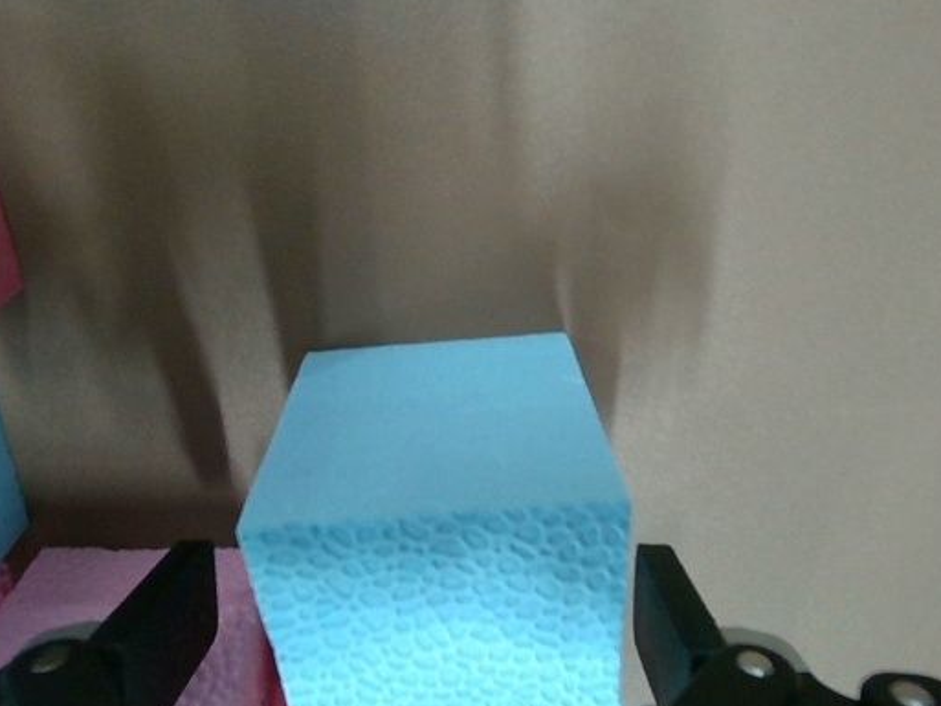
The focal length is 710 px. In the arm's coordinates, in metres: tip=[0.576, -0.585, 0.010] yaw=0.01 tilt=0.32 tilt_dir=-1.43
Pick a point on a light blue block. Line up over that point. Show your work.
Light blue block: pixel (437, 490)
Where the gripper would land: (425, 533)
Gap right in the image ≈ 0.005 m
Gap up in the image ≈ 0.052 m
Image right, in the arm's axes = (cos(yaw), sin(yaw)) = (cos(0.01), sin(0.01)) = (1.000, 0.010)
Image up, in the arm's axes = (-sin(yaw), cos(yaw)) = (-0.010, 1.000)
Move = gap right * image right + gap up * image up = 0.005 * (1.000, 0.010) + 0.052 * (-0.010, 1.000) = (0.004, 0.052) m
Target = tip + move = (0.576, -0.585) + (0.004, 0.052) = (0.580, -0.533) m
Distance to move = sqrt(0.004^2 + 0.052^2) = 0.052 m
Lined up already (within 0.02 m)? 0.052 >= 0.02, so no
